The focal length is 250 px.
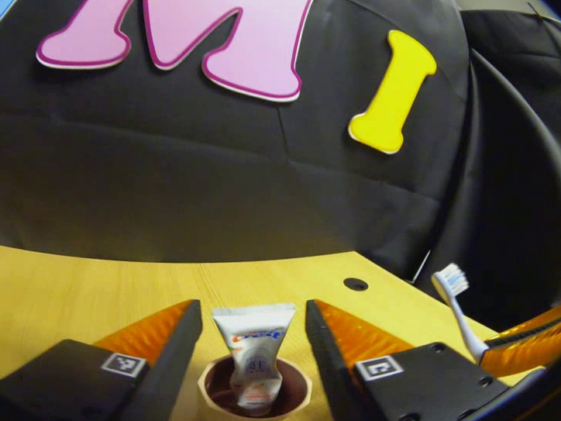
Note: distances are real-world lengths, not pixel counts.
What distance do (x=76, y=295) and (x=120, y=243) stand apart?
12.3 cm

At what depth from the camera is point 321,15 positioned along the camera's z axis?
10.62 inches

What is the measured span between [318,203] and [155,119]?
316 millimetres

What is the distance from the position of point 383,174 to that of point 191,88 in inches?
16.49

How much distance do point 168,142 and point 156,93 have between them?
0.073 meters

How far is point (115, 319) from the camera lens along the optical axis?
0.236m

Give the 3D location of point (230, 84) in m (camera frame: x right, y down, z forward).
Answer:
(-0.061, -0.180, 0.272)

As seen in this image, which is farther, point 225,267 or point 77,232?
point 225,267

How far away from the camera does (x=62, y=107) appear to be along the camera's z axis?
7.23 inches

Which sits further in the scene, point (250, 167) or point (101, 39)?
point (250, 167)

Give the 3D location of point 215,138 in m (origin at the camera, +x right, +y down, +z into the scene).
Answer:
(-0.084, -0.107, 0.305)

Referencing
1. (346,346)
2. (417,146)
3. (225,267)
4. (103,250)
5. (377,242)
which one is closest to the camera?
(346,346)

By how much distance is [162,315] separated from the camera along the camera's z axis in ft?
0.361

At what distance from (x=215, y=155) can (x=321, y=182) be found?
197 mm

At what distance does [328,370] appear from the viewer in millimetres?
82

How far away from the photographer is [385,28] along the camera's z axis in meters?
0.331

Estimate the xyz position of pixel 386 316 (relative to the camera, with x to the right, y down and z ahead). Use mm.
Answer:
(196, 221, 387)

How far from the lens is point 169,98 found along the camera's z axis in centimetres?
24.9

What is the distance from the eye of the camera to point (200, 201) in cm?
34.5

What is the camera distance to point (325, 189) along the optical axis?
1.443ft

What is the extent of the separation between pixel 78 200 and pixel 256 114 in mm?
285

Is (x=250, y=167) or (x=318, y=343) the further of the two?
(x=250, y=167)

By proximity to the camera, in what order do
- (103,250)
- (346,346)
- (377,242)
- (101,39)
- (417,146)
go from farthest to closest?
(377,242) → (417,146) → (103,250) → (101,39) → (346,346)
